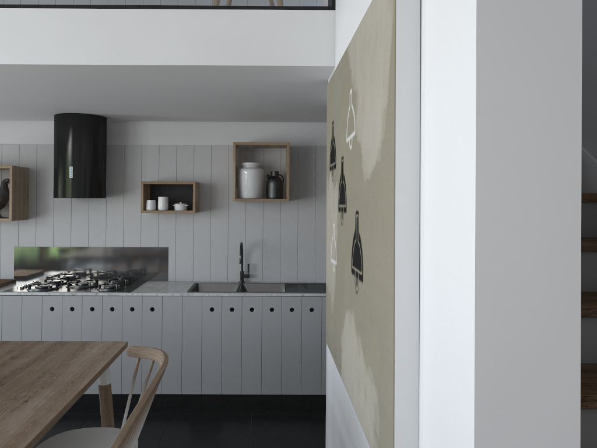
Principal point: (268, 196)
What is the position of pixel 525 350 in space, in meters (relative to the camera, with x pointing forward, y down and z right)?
(0.85, 0.25, 0.42)

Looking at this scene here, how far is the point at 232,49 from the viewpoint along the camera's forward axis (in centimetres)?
262

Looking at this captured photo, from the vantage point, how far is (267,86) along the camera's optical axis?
311 cm

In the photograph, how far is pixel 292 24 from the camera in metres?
2.62

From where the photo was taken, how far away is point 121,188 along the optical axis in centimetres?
451

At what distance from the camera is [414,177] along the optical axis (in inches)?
45.5

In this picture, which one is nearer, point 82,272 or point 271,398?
point 271,398

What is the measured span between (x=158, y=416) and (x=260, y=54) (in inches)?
108

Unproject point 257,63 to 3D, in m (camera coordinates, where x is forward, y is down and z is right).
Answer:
(2.62, -0.68, -0.06)

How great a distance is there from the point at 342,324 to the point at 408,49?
1108 mm

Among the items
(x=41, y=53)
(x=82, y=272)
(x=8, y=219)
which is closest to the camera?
(x=41, y=53)

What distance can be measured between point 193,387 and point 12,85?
8.14ft

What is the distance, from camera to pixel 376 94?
4.40 ft

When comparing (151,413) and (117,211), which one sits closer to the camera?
(151,413)

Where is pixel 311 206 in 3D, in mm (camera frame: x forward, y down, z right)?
(4519, 86, 376)

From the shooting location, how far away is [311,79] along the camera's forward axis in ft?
9.58

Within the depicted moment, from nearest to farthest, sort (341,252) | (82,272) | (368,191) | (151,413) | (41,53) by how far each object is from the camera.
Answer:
(368,191)
(341,252)
(41,53)
(151,413)
(82,272)

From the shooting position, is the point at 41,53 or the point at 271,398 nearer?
the point at 41,53

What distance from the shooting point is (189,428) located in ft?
11.9

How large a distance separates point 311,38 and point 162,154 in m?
2.26

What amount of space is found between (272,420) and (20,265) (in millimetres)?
2540

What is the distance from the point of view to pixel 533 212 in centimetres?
85

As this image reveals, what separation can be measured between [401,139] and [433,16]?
0.26 meters
